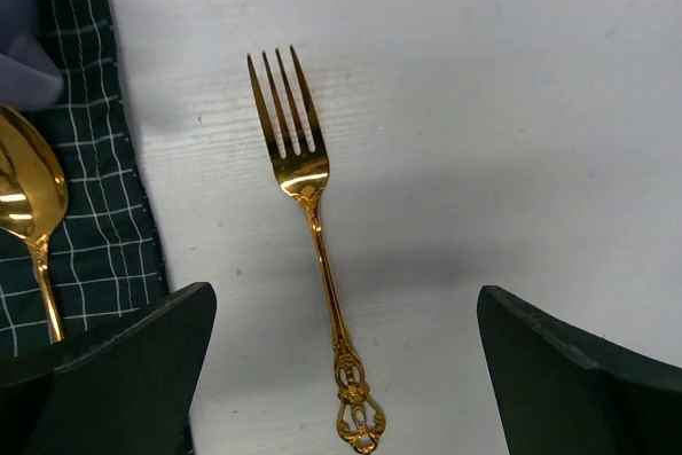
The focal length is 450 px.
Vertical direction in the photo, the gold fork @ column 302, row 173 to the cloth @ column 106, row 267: down.
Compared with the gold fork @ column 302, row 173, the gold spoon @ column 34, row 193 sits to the left in the photo.
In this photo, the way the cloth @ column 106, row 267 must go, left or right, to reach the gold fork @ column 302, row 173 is right.
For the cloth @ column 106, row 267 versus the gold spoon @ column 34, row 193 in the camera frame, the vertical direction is down.
